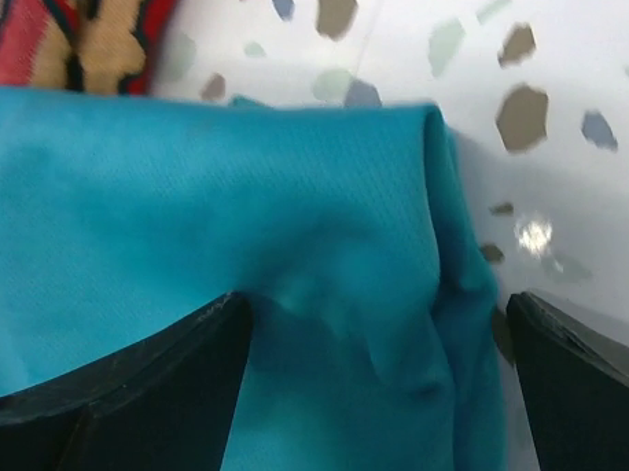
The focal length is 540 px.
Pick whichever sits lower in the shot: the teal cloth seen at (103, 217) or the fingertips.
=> The fingertips
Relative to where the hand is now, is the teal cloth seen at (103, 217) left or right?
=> Left
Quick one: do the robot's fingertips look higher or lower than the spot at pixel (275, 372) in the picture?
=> Higher
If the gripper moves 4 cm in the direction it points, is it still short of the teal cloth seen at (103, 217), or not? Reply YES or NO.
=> NO
